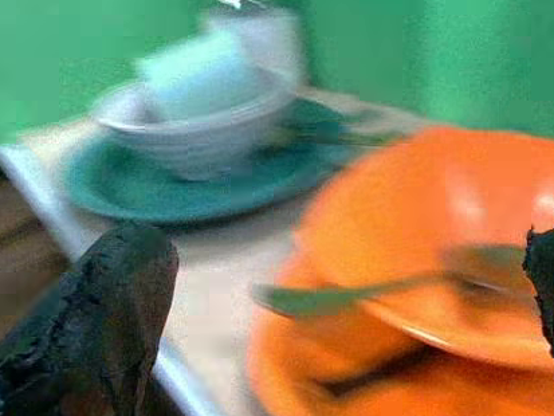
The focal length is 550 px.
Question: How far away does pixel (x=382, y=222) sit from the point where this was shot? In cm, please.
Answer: Around 27.6 cm.

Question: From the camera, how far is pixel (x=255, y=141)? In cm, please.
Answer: Around 38.6 cm.

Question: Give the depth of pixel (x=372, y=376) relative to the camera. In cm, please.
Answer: Around 22.9 cm.

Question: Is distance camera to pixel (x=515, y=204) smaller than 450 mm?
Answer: Yes.

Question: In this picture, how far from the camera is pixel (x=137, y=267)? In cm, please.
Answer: Around 8.7 cm.

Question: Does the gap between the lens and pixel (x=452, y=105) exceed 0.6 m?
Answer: No.

